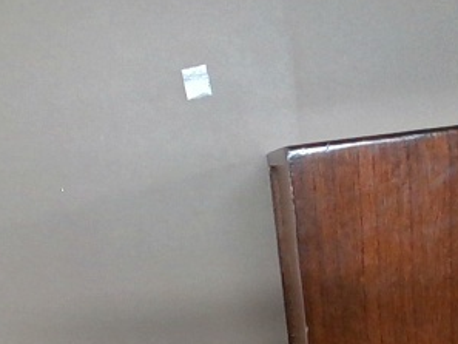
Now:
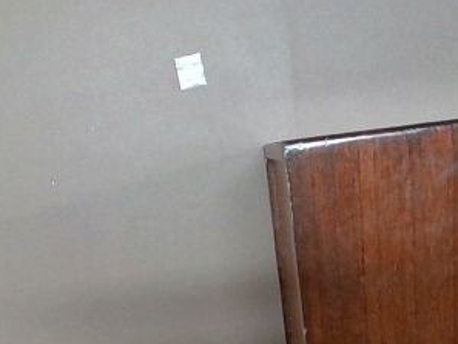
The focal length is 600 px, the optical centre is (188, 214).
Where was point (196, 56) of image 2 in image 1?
[202, 67]
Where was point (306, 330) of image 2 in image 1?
[308, 329]
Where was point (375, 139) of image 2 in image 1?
[374, 145]
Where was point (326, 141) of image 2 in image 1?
[327, 146]
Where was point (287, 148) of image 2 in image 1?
[290, 153]
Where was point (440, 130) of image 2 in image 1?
[436, 136]
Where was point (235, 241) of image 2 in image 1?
[239, 247]
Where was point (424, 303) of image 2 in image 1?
[422, 302]
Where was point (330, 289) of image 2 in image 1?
[331, 288]
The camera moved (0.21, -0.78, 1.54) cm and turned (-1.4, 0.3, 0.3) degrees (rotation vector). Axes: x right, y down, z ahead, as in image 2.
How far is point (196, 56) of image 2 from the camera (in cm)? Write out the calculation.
Match in image 1: (202, 67)
Lens distortion: small
With the camera's turn undone = (202, 67) rotated by (1.4, -0.3, -0.3) degrees = (198, 51)
Parallax in y = 51 − 56 = -5 px, too small to triangulate
Estimated depth ≈ 54.0 cm
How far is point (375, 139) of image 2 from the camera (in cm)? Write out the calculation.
Match in image 1: (374, 145)
Lens distortion: small
With the camera's turn undone = (374, 145) rotated by (1.4, -0.3, -0.3) degrees = (371, 129)
Parallax in y = 129 − 139 = -10 px
Pixels from centre = 129 − 214 = -85 px
Depth = (focal length × move down − pixels from centre × move ahead) ÷ parallax = (600 × (-0.78) − (-85) × 1.54) ÷ (-10) = (-468 − (-130.9)) ÷ (-10) = -337.1 ÷ (-10) = 33.7 cm
